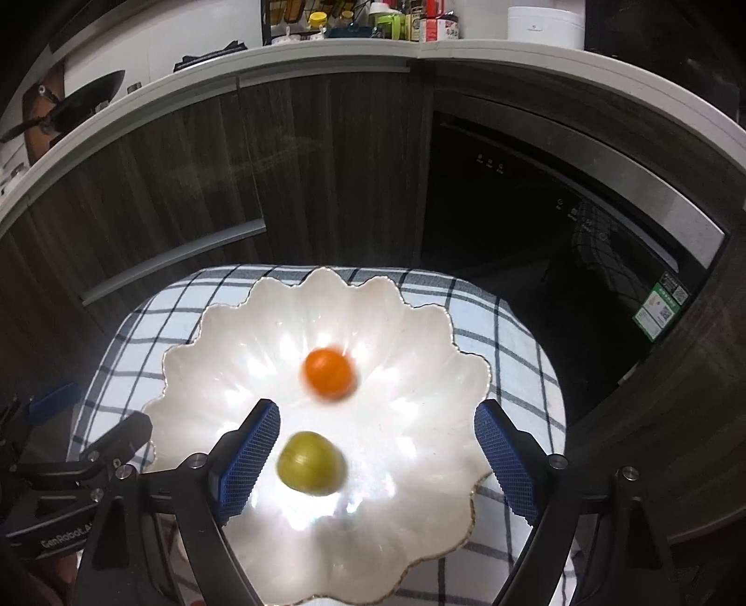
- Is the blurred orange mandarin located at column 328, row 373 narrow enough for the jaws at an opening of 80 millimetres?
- yep
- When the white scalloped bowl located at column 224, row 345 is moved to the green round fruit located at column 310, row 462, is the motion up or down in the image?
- down
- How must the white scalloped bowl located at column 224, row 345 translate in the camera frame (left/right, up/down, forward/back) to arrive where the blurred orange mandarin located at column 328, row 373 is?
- right by 112 millimetres, down by 20 millimetres and back by 18 millimetres
